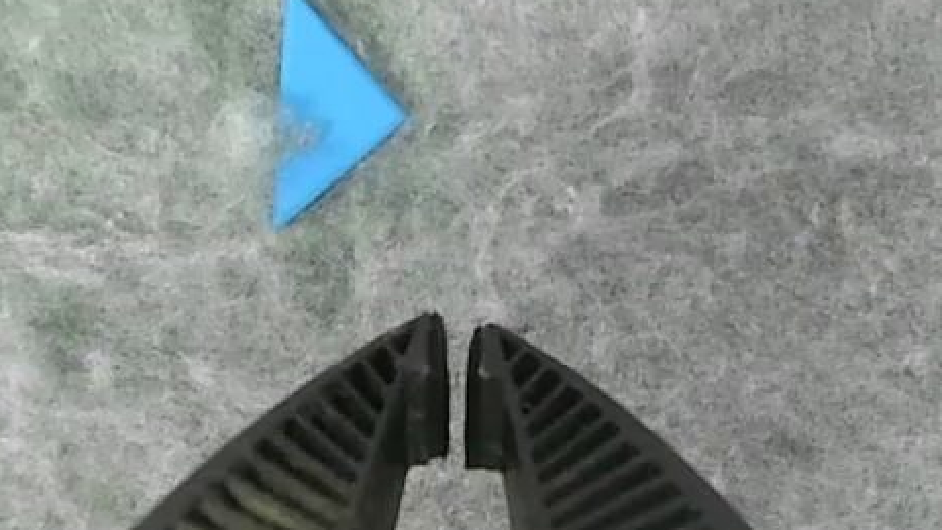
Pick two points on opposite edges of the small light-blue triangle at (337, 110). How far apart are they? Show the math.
True span: about 2.4 cm
Opposite edges: (282, 107), (404, 114)
Span in pixels = sqrt((404 - 282)^2 + (114 - 107)^2) = 122 px
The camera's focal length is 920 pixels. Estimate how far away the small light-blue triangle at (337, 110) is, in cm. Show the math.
Distance from the camera = focal length * true span / span in pixels = 920 * 2.4 / 122 = 18.1 cm
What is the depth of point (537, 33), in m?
0.191
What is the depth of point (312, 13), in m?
0.182
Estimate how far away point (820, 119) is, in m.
0.198
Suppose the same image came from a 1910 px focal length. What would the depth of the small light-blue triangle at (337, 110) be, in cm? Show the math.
Distance from the camera = focal length * true span / span in pixels = 1910 * 2.4 / 122 = 37.6 cm
